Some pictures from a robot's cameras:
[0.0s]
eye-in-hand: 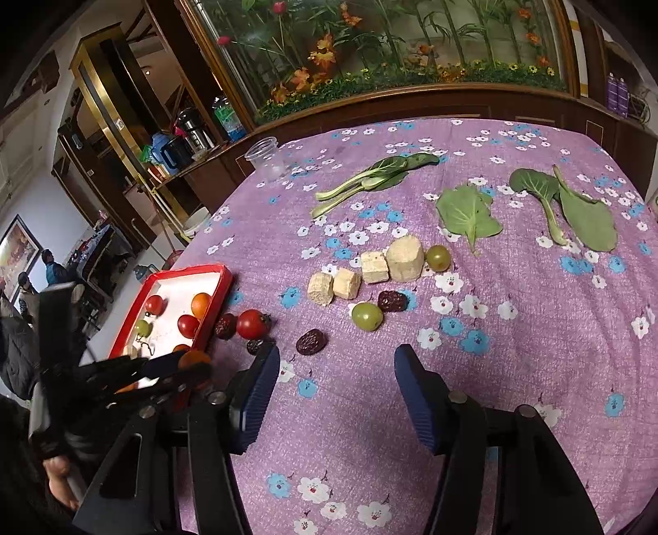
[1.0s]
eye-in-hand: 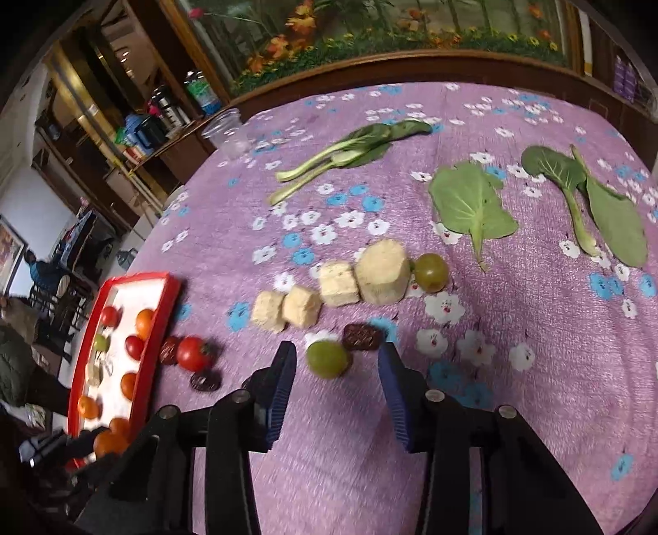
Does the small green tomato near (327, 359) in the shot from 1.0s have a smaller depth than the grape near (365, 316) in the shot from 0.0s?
yes
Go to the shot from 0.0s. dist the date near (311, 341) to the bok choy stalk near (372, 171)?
about 27.9 cm
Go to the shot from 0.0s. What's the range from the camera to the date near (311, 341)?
about 21.6 cm
